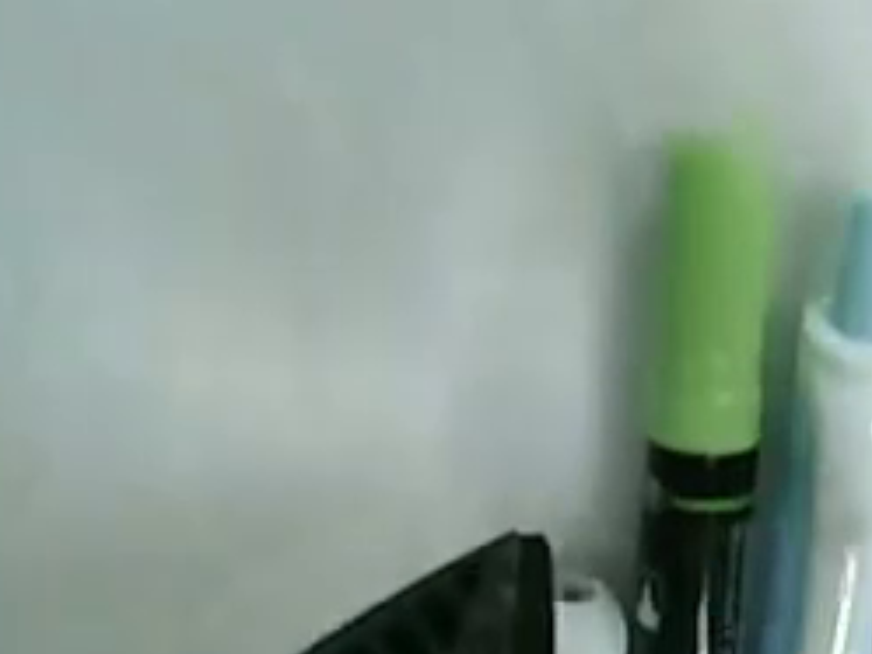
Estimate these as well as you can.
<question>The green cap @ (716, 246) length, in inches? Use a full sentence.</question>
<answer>The longest visible dimension of the green cap @ (716, 246) is 1.2 inches.</answer>
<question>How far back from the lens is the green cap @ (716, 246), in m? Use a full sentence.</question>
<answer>The camera sees the green cap @ (716, 246) at a depth of 0.147 metres.</answer>
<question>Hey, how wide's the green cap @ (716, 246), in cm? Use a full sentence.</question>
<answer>The span of the green cap @ (716, 246) from edge to edge is 1.0 centimetres.</answer>
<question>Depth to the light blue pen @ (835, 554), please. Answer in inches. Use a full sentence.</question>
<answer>The estimated depth of the light blue pen @ (835, 554) from the camera is 6.2 inches.</answer>
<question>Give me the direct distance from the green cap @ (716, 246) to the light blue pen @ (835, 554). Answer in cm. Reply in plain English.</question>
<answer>Straight-line distance, the green cap @ (716, 246) to the light blue pen @ (835, 554): 3.4 centimetres.</answer>
